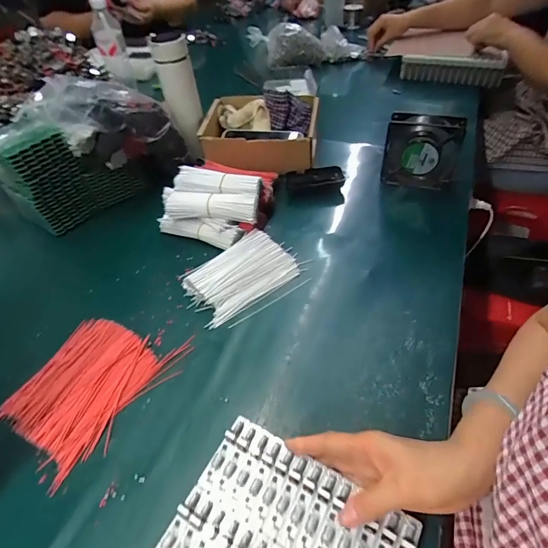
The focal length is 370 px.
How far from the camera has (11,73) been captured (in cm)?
69.3

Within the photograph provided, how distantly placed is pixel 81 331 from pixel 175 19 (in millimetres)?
1822

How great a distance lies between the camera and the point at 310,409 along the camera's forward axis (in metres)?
0.41

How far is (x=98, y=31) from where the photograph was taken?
102.4 centimetres

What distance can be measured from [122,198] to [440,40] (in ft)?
3.09

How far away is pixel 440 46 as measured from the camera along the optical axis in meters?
1.00

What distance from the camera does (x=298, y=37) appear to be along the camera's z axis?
1.15 meters

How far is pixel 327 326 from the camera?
49.6 cm

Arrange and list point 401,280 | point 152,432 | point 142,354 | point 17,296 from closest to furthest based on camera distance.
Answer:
point 152,432 < point 142,354 < point 401,280 < point 17,296

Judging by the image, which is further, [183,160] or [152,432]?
[183,160]

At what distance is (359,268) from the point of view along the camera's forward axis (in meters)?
0.55

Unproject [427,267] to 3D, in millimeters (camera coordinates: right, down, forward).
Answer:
(231, -9, 557)

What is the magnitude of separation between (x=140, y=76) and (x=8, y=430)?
1117 mm

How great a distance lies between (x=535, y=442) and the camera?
0.26m

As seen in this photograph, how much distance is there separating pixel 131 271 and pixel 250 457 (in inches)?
14.07

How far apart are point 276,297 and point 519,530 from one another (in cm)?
34.8

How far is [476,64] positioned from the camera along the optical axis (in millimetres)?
887

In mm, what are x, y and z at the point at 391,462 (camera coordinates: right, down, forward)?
(95, 153, 299)

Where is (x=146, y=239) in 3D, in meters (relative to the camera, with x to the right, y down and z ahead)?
(-0.223, -0.060, 0.642)

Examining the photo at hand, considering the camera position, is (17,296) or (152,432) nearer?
(152,432)

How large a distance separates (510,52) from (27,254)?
1.12m

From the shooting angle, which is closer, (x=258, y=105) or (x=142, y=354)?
(x=142, y=354)

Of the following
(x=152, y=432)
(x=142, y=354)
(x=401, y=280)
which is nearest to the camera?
(x=152, y=432)
